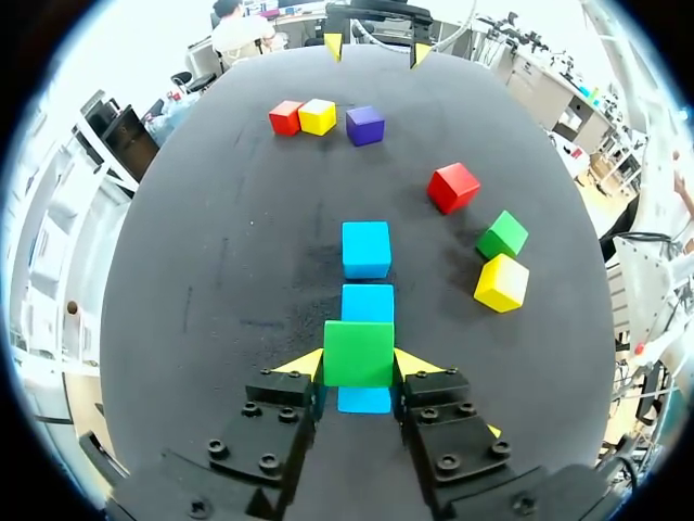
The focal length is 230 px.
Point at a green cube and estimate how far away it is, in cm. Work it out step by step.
Pixel: (358, 352)
Edges: (322, 353), (394, 355)
Span in the image = √((394 − 322)² + (355 − 353)²) = 72 px
Real span ≈ 3.1 cm
Depth = focal length × real span / span in the image = 230 × 3.1 / 72 = 9.9 cm
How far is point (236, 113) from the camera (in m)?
0.254
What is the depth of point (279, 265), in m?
0.172
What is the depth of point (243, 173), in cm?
20.6
